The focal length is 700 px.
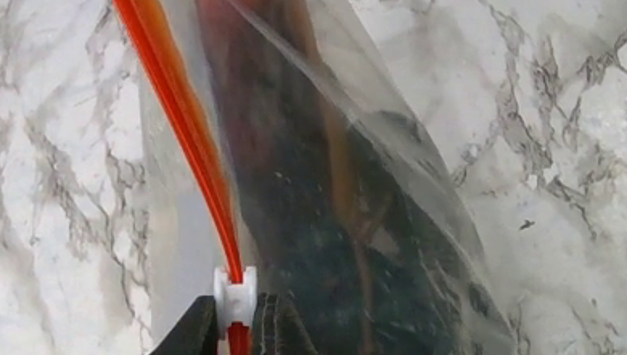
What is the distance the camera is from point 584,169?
0.393 m

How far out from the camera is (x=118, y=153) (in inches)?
19.14

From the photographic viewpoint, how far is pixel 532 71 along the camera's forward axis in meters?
0.423

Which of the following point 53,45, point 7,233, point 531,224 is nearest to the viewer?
point 531,224

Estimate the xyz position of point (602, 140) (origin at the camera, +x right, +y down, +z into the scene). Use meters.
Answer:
(0.159, -0.020, 0.397)

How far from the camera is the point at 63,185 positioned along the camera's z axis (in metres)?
0.489

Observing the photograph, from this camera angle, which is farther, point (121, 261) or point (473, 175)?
point (121, 261)

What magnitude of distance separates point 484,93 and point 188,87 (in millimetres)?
294

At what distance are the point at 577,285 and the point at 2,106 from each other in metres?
0.430

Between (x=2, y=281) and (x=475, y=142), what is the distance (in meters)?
0.332

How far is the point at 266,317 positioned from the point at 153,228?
1.117 ft

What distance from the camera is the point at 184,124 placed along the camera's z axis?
159 mm

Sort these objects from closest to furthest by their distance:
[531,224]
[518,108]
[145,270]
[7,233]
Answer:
[531,224] < [518,108] < [145,270] < [7,233]

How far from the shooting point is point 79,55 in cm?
53.0

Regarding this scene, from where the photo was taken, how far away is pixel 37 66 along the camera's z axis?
53.8cm

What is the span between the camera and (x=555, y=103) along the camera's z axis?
412 millimetres

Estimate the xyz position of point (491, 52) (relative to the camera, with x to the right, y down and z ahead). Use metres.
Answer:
(0.107, -0.075, 0.435)

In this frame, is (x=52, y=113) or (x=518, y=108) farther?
(x=52, y=113)

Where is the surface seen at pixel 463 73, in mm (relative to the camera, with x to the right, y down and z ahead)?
(91, -63, 435)

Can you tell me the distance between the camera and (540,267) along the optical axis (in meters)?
0.380

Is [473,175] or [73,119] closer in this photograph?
[473,175]

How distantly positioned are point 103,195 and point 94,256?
0.144 feet

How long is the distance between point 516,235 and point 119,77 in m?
0.300
